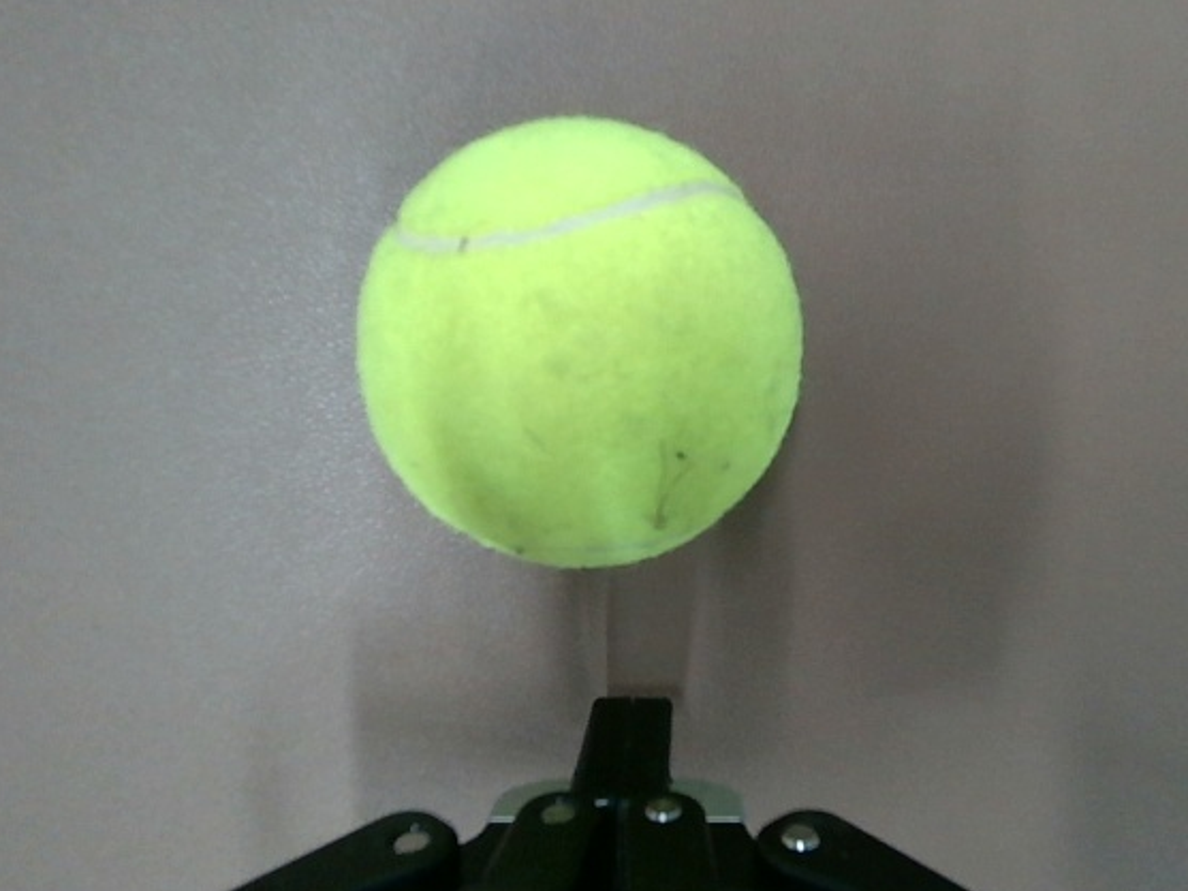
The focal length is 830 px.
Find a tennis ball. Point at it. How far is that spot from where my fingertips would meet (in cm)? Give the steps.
Where the fingertips would meet: pixel (629, 745), depth ≈ 16.4 cm
Tennis ball: pixel (582, 327), depth ≈ 10.7 cm
Forward = object depth - fingertip depth = 10.7 - 16.4 = -5.7 cm
Right of the fingertips ≈ -0.3 cm
Down from the fingertips ≈ -7.6 cm
Straight-line distance = √(forward² + right² + down²) = √((-5.7)² + (-0.3)² + (-7.6)²) = 9.5 cm
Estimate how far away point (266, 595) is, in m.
0.141
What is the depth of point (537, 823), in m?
0.115
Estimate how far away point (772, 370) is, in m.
0.119
